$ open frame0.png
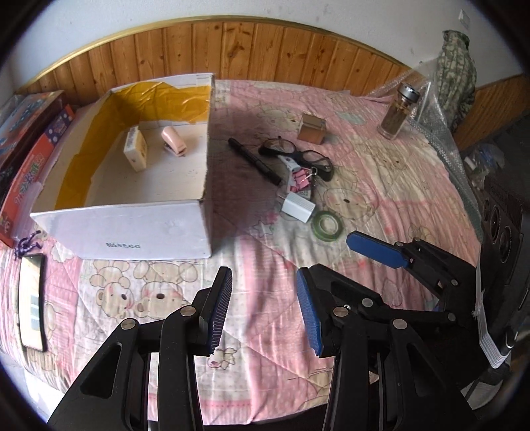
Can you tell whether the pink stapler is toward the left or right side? left
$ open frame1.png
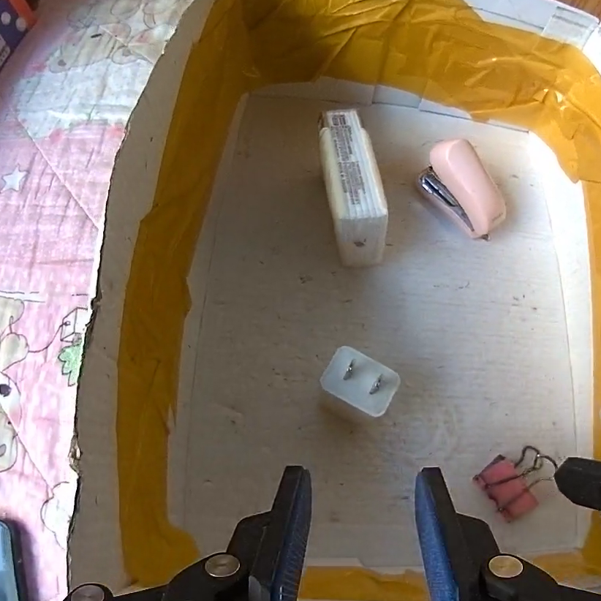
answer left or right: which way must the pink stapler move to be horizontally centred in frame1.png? left
